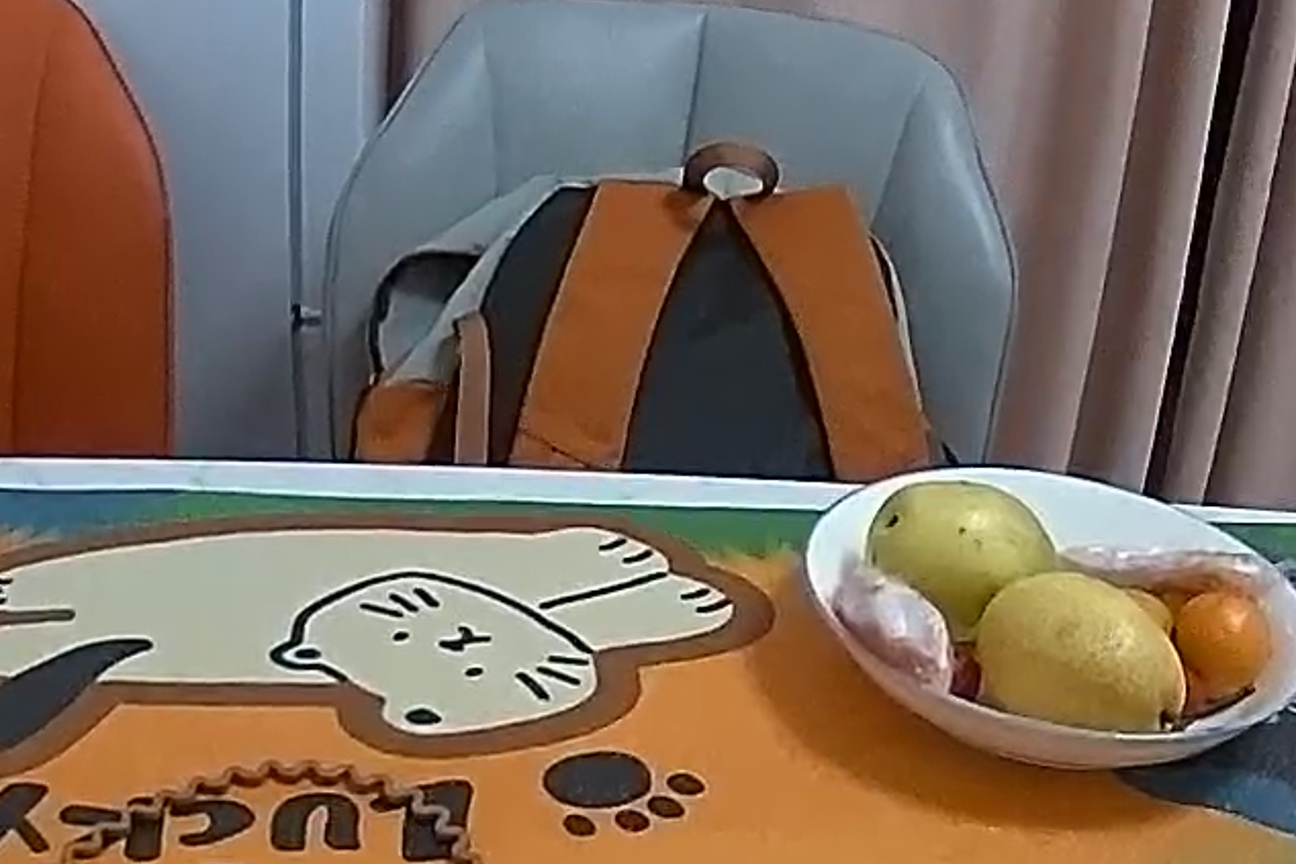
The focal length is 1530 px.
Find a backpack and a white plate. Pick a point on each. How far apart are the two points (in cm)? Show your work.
Backpack: at (630, 323), depth ~ 94.1 cm
White plate: at (1129, 525), depth ~ 65.9 cm
Offset across the image ~ 27.6 cm
Depth offset = 94.1 - 65.9 = 28.2 cm
Total distance = sqrt(offset across the image**2 + depth offset**2) = sqrt(27.6**2 + 28.2**2) = 39.5 cm
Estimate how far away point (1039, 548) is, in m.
0.586
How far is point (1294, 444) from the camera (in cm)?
198.5
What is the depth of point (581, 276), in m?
0.952
